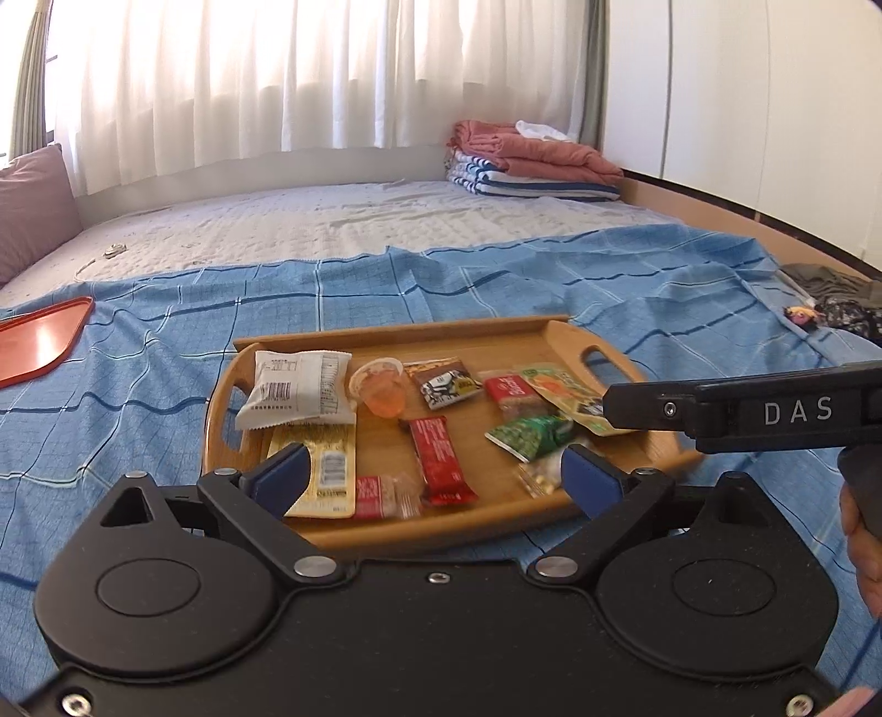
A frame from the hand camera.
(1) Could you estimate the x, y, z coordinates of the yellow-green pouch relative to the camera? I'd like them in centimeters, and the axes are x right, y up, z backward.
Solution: (10.7, -4.1, -34.5)
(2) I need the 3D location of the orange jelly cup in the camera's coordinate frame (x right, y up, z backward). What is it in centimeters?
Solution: (-4.6, -3.3, -32.3)
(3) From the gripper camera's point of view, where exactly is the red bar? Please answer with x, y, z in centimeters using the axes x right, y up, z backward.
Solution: (0.2, -7.6, -27.0)
